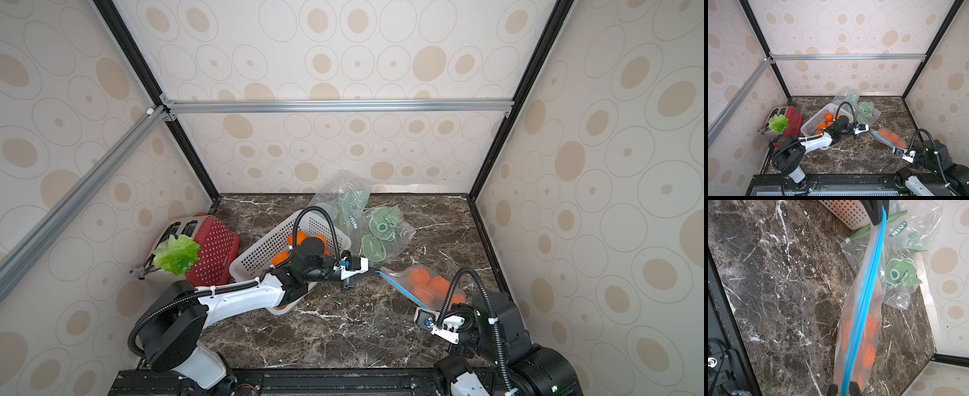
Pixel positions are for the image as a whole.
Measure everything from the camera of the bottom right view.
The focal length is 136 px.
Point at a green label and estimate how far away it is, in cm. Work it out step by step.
Location: (898, 231)
Edge pixels: (891, 236), (906, 222)
Apparent size = sqrt((906 - 891)^2 + (236 - 222)^2) = 21 px
Actual size ≈ 6.3 cm
Depth = focal length * actual size / apparent size = 136 * 6.3 / 21 = 40.8 cm
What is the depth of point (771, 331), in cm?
29.1
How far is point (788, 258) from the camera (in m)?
0.326
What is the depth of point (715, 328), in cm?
24.3
